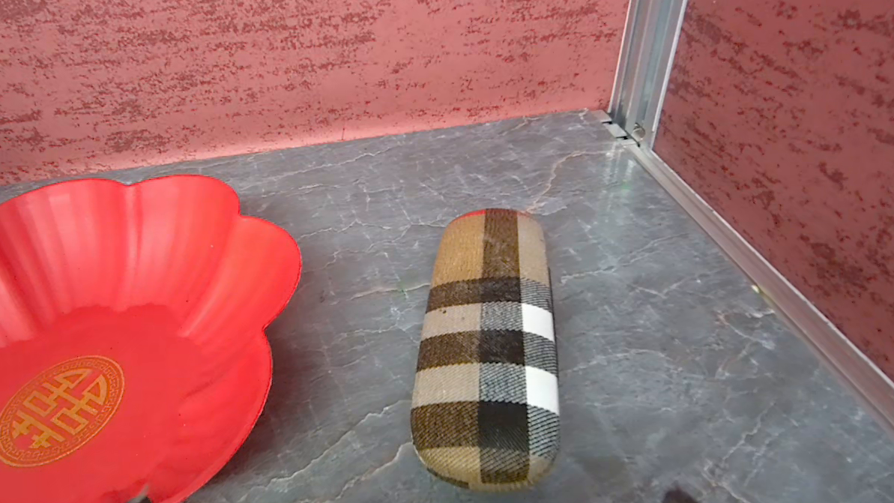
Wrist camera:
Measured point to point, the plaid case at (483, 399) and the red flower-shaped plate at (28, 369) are 256 millimetres apart.
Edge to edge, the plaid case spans 59 millimetres.
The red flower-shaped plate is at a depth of 285 millimetres.
